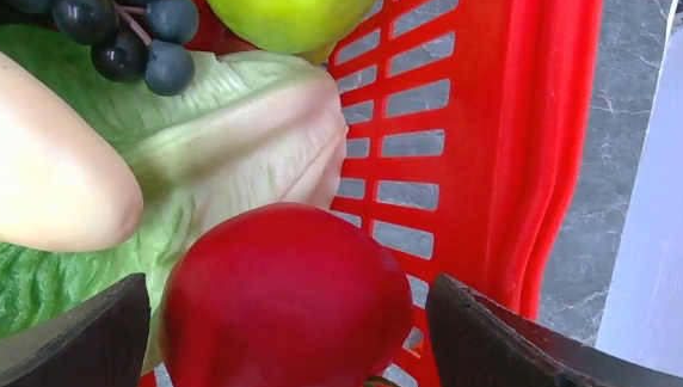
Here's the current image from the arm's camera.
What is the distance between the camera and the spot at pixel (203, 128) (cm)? 18.3 cm
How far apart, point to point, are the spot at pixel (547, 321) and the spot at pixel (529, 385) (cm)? 40.0 cm
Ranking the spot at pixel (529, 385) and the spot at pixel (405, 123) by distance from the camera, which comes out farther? the spot at pixel (405, 123)
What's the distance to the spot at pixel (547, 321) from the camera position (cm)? 45.2 cm
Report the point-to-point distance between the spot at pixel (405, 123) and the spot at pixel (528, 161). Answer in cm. 5.6 cm
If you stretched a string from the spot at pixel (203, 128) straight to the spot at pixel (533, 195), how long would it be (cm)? 11.1 cm
